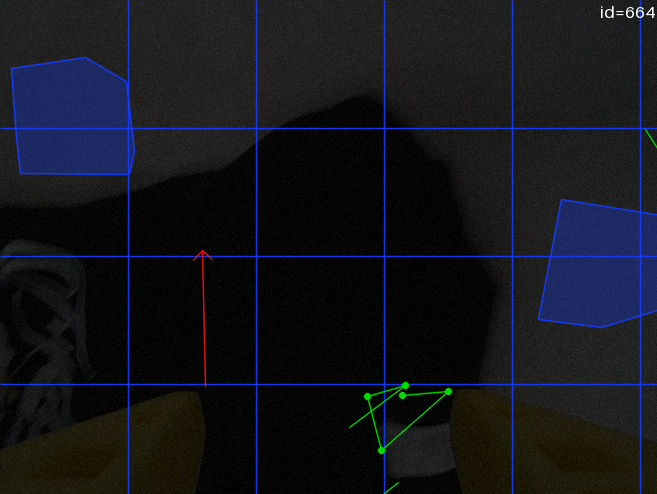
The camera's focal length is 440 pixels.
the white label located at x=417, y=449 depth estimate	16.3 cm
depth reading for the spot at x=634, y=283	16.7 cm
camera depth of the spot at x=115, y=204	22.2 cm
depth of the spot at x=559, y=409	17.6 cm
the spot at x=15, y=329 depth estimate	24.2 cm
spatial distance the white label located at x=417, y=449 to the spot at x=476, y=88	14.3 cm
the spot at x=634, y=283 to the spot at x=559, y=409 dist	5.6 cm
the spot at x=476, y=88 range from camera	18.2 cm
